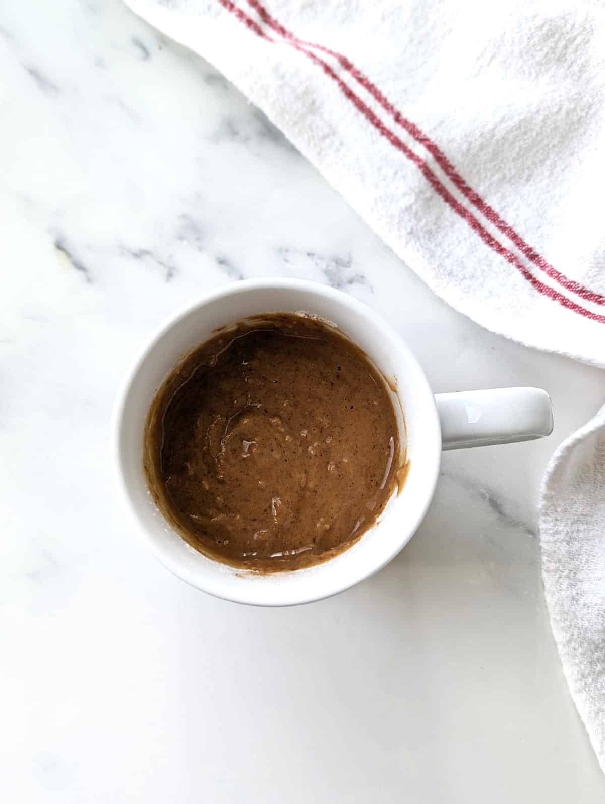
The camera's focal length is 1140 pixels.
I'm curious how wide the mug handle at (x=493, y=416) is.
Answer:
approx. 14 mm
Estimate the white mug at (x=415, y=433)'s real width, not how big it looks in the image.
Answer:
approx. 86 mm
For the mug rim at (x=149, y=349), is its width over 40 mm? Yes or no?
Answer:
yes
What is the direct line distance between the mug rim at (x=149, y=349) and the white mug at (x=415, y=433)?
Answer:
approx. 78 mm
